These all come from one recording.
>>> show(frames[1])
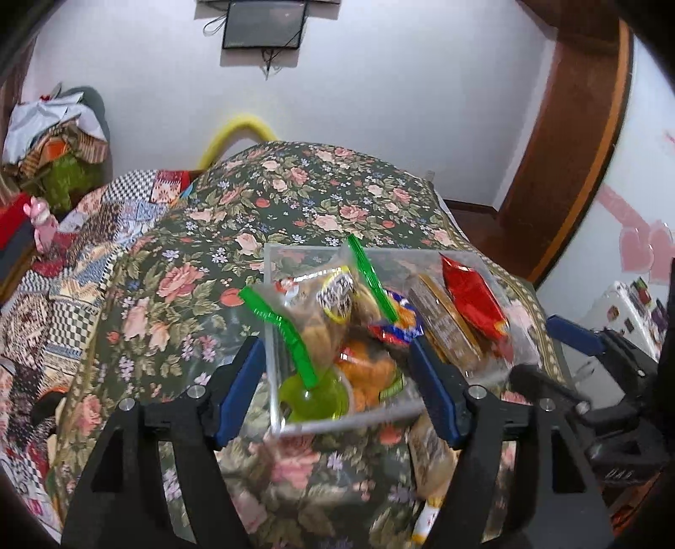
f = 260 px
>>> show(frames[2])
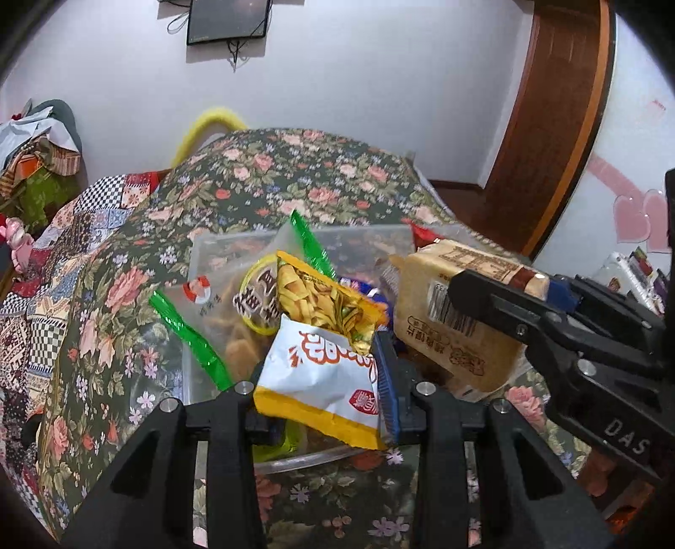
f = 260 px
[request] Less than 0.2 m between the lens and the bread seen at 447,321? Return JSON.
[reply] {"answer": true}
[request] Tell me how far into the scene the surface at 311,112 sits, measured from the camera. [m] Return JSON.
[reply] {"answer_m": 1.250}
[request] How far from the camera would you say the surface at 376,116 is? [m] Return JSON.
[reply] {"answer_m": 1.378}
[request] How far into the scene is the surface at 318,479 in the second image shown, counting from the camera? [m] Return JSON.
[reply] {"answer_m": 0.135}
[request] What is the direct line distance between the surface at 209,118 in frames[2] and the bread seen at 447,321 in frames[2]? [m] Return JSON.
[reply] {"answer_m": 1.463}
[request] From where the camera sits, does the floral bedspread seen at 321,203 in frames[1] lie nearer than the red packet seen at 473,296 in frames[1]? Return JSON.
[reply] {"answer": false}
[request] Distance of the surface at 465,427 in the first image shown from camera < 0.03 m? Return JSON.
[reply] {"answer": false}
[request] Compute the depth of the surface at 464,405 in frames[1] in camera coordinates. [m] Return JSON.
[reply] {"answer_m": 0.068}
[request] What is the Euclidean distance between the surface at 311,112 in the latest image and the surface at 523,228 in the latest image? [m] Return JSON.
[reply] {"answer_m": 1.709}
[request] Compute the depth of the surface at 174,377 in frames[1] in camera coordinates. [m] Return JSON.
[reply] {"answer_m": 0.186}
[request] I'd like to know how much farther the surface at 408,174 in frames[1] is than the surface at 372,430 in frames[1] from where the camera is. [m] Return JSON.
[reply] {"answer_m": 0.502}
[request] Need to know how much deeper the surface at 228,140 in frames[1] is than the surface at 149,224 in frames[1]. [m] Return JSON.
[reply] {"answer_m": 0.546}
